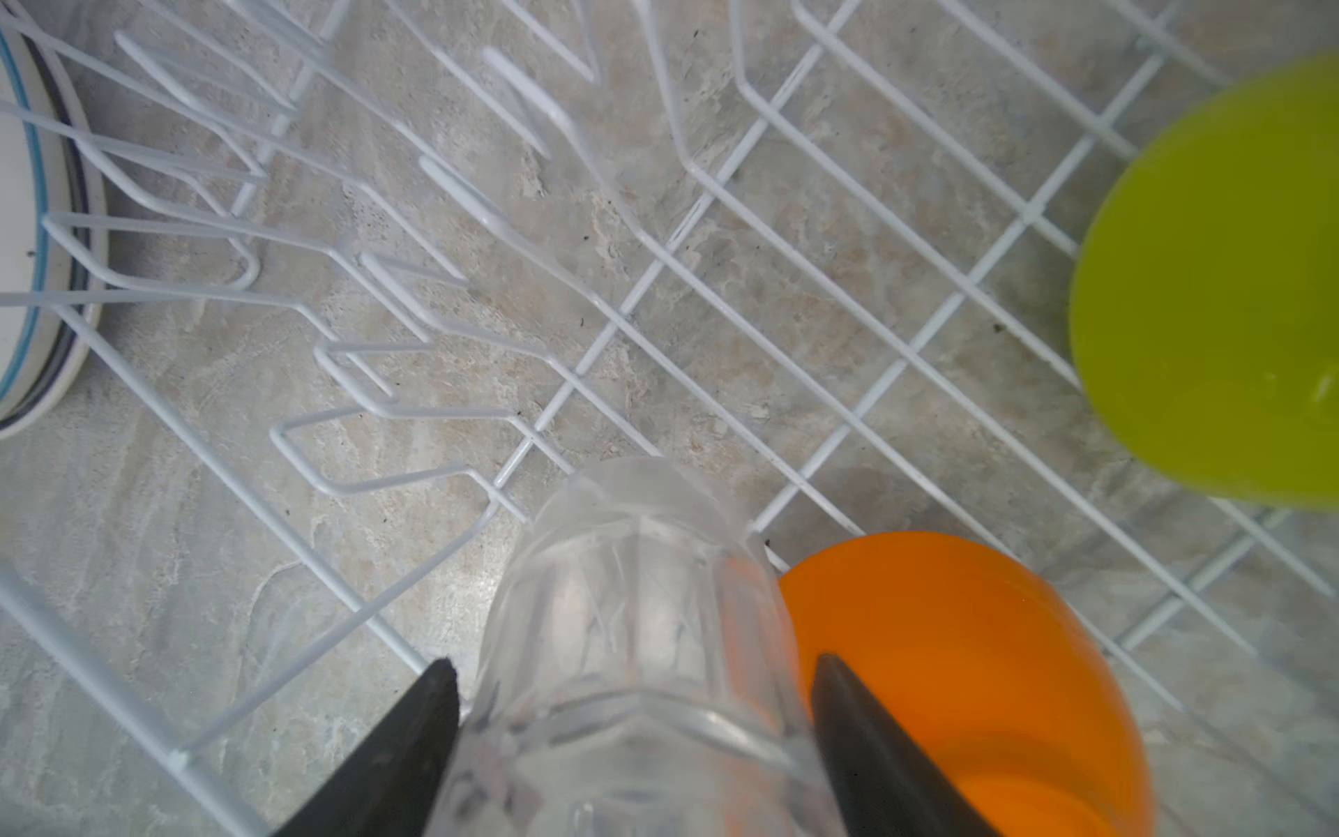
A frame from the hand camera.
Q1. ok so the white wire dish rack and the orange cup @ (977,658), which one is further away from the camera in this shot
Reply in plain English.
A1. Farther: the white wire dish rack

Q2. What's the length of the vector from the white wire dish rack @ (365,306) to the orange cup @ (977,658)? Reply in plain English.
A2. Straight line: 9.6 in.

